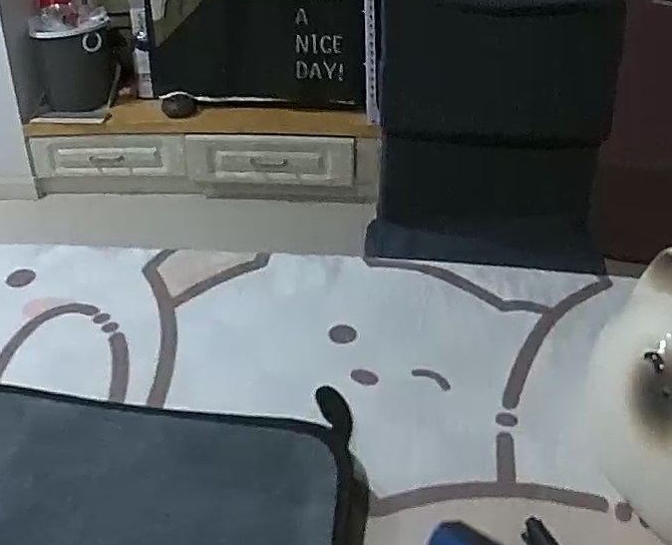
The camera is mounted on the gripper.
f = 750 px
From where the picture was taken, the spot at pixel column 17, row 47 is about 2058 mm away.
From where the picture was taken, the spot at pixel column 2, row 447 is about 405 mm away.
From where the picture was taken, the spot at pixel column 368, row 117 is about 2148 mm away.
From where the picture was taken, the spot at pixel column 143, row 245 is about 2026 mm away.
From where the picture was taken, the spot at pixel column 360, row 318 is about 540 mm away.
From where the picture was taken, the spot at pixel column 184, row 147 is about 2161 mm away.
